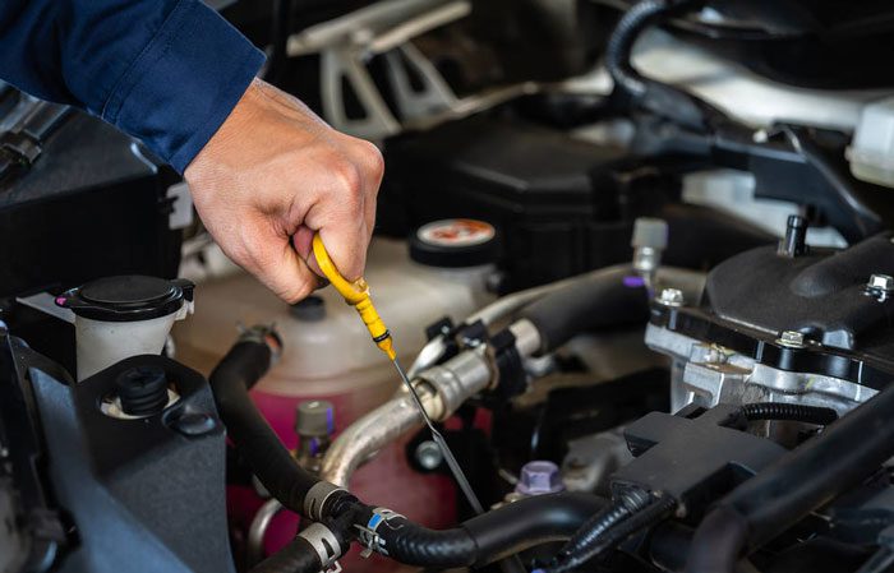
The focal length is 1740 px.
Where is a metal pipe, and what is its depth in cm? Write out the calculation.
Pixel: (497, 315)
Edges: (408, 372), (627, 264)
Size in the image = √((627 − 408)² + (372 − 264)²) = 244 px
Real size ≈ 16.1 cm
Distance = focal length × real size ÷ size in the image = 1740 × 16.1 ÷ 244 = 114.8 cm
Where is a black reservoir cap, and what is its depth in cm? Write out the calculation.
Pixel: (127, 297)
Edges: (56, 303), (192, 294)
Size in the image = √((192 − 56)² + (303 − 294)²) = 136 px
Real size ≈ 6.9 cm
Distance = focal length × real size ÷ size in the image = 1740 × 6.9 ÷ 136 = 88.3 cm
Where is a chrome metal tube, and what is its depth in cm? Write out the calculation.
Pixel: (406, 414)
Edges: (319, 472), (487, 359)
Size in the image = √((487 − 319)² + (472 − 359)²) = 202 px
Real size ≈ 11.7 cm
Distance = focal length × real size ÷ size in the image = 1740 × 11.7 ÷ 202 = 100.8 cm
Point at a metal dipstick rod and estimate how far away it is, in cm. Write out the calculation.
Pixel: (387, 346)
Edges: (318, 234), (482, 512)
Size in the image = √((482 − 318)² + (512 − 234)²) = 323 px
Real size ≈ 17.2 cm
Distance = focal length × real size ÷ size in the image = 1740 × 17.2 ÷ 323 = 92.7 cm
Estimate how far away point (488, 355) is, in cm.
105.9
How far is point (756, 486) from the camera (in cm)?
79.5
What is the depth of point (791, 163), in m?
1.203
